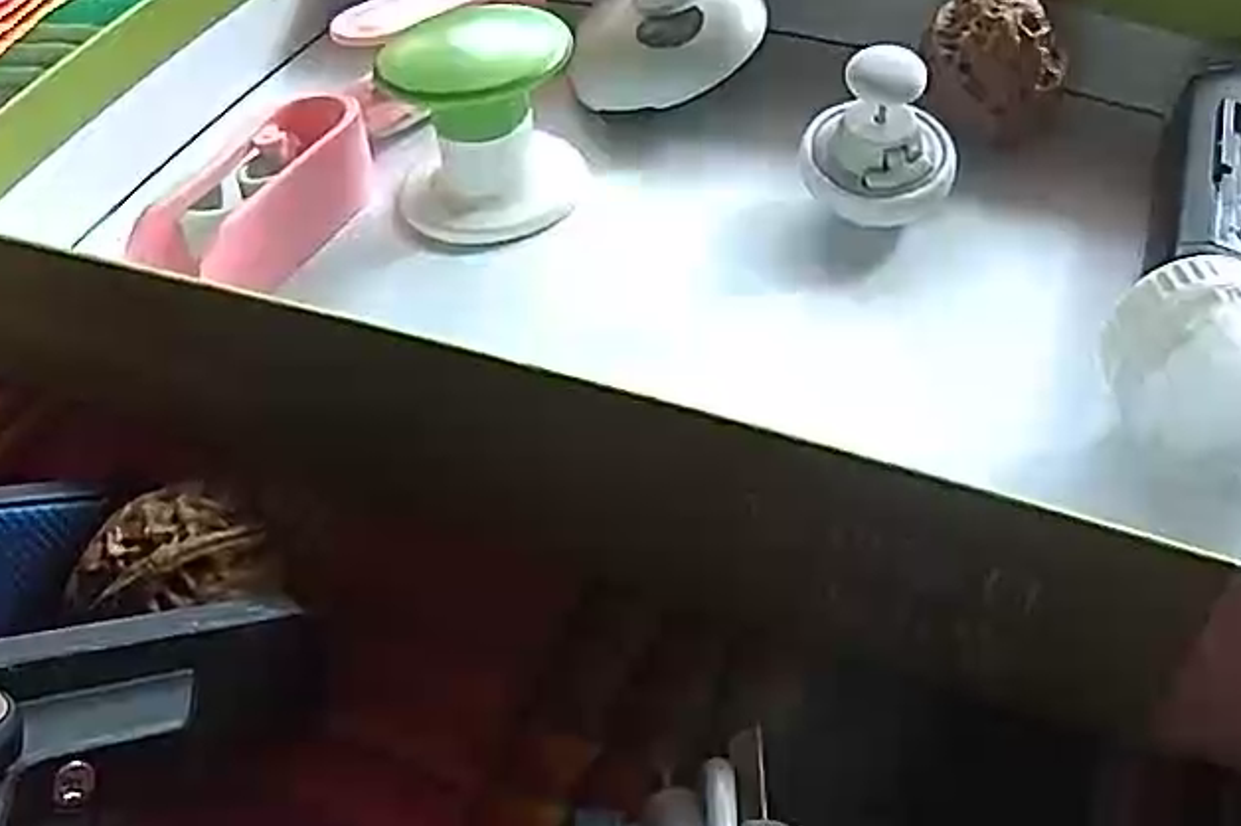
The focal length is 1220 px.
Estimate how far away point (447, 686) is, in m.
0.146
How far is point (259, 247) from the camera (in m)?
0.187
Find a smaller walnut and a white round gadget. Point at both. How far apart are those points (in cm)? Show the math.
Smaller walnut: at (991, 46), depth ≈ 19.5 cm
White round gadget: at (870, 153), depth ≈ 18.7 cm
Gap across the image ≈ 3.3 cm
Depth gap = 19.5 - 18.7 = 0.8 cm
Total distance = √(gap across the image² + depth gap²) = √(3.3² + 0.8²) = 3.4 cm
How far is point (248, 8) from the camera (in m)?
0.226
